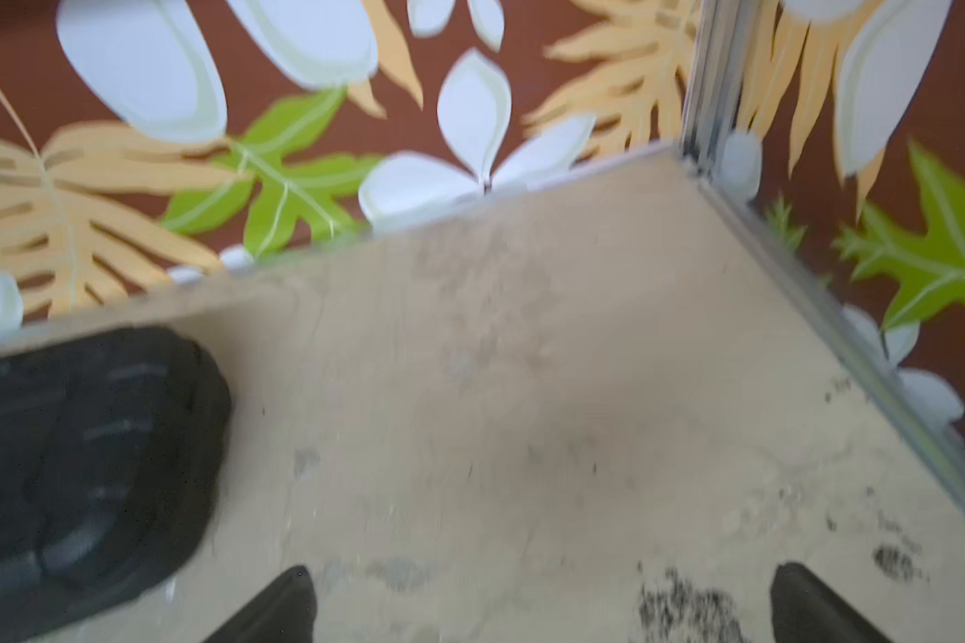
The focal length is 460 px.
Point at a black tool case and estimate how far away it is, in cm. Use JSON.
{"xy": [57, 451], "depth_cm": 23.2}
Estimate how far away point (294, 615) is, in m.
0.088
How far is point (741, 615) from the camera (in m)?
0.227
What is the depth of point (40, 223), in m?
0.346
